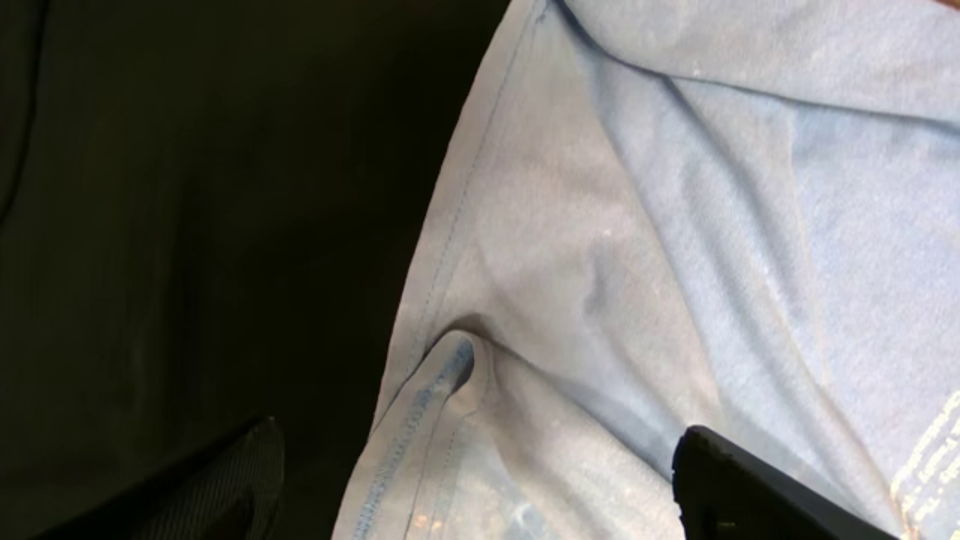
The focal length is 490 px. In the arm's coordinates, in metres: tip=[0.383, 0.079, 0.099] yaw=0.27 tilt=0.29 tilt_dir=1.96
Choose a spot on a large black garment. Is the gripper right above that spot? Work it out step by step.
Large black garment: at (225, 128)
Going straight down, the gripper lands at: (488, 321)
Offset right in the picture ≈ -0.093 m
Offset up in the picture ≈ 0.070 m
Picture right, in the arm's axes = (cos(yaw), sin(yaw)) = (cos(0.27), sin(0.27)) = (0.964, 0.267)
Picture up, in the arm's axes = (-sin(yaw), cos(yaw)) = (-0.267, 0.964)
Move = offset right × picture right + offset up × picture up = -0.093 × (0.964, 0.267) + 0.070 × (-0.267, 0.964) = (-0.108, 0.043) m
Goal = tip + move = (0.383, 0.079) + (-0.108, 0.043) = (0.275, 0.122) m
Distance to move = √((-0.108)² + 0.043²) = 0.116 m
Lined up (within 0.02 m)? 0.116 ≥ 0.02, so no
